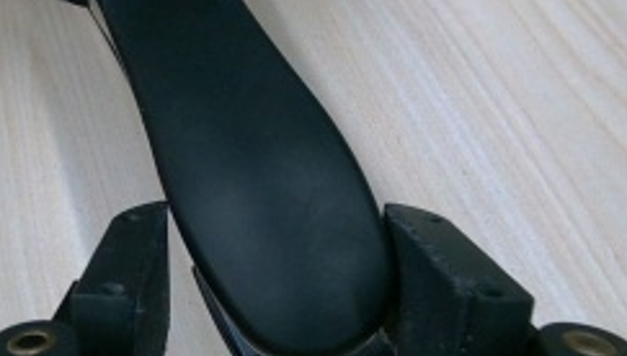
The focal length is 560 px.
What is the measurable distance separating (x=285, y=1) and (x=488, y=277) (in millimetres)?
181

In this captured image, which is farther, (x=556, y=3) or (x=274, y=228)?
(x=556, y=3)

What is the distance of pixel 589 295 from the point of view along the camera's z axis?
7.43 inches

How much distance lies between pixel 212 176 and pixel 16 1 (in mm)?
199

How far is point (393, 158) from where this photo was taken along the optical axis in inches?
8.16

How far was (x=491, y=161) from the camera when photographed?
20.7cm

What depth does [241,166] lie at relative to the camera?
0.098 meters

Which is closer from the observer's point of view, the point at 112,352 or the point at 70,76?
the point at 112,352

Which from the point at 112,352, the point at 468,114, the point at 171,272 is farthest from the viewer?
the point at 468,114

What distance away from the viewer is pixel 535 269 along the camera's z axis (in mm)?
192

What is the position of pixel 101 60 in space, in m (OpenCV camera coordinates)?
(-0.088, -0.049, 0.226)

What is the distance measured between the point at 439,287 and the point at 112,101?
17.4 cm

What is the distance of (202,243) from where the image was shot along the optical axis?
0.303 ft

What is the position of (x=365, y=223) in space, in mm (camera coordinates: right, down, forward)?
(8, 8, 97)

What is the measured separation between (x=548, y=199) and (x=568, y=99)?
0.130 feet

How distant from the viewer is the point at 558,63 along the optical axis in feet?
0.727

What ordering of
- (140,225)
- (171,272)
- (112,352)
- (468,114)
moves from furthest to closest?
(468,114), (171,272), (140,225), (112,352)

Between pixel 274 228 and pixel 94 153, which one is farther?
pixel 94 153

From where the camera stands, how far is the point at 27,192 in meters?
0.203

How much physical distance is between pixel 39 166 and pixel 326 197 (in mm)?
155

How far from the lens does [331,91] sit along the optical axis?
218 mm

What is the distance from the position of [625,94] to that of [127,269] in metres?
0.198

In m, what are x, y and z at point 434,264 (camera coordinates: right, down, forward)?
(0.017, 0.013, 0.083)
